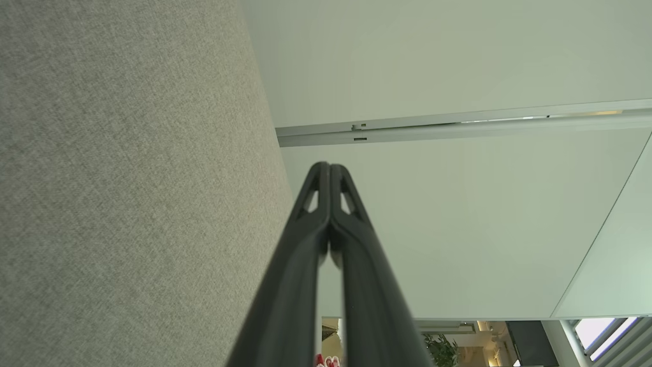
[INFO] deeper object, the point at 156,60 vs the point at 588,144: The point at 588,144.
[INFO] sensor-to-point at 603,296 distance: 109.5 centimeters.
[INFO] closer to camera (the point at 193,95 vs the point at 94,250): The point at 94,250.
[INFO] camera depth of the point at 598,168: 73.4 centimeters.
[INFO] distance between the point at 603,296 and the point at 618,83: 86.7 centimeters.
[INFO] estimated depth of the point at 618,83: 58.2 centimeters.
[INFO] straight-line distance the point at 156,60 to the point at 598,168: 92.9 centimeters.
